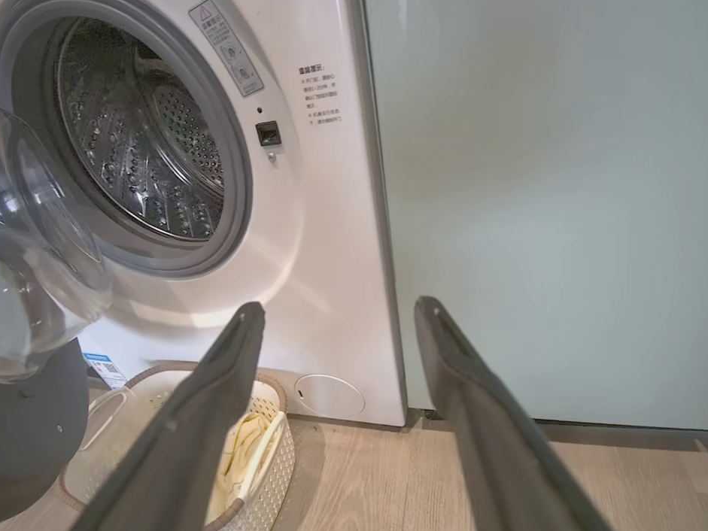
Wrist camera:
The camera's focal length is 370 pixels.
### Which has more distance from the camera: the surface at (x=452, y=205) or the surface at (x=597, y=356)?
The surface at (x=597, y=356) is farther.

### Which would the camera see as farther away: the surface at (x=223, y=295) or the surface at (x=465, y=53)?
The surface at (x=223, y=295) is the farther one.

### the depth at the surface at (x=399, y=315), in cm?
Its depth is about 44.3 centimetres.

### Tell me if the surface at (x=135, y=325) is farther away than the surface at (x=467, y=76). Reply YES or NO.
YES

